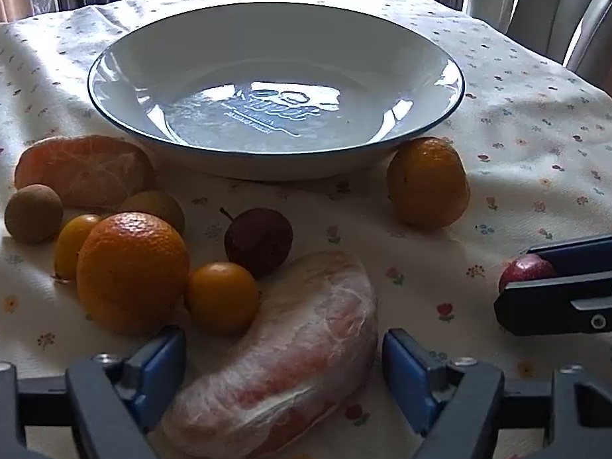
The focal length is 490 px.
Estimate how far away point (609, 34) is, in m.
0.763
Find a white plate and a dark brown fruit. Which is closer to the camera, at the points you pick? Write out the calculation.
White plate: pixel (250, 91), depth ≈ 29.6 cm
Dark brown fruit: pixel (260, 235), depth ≈ 18.2 cm
Depths: 18.2 < 29.6
Answer: dark brown fruit
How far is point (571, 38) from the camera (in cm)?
94.7
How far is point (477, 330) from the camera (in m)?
0.171
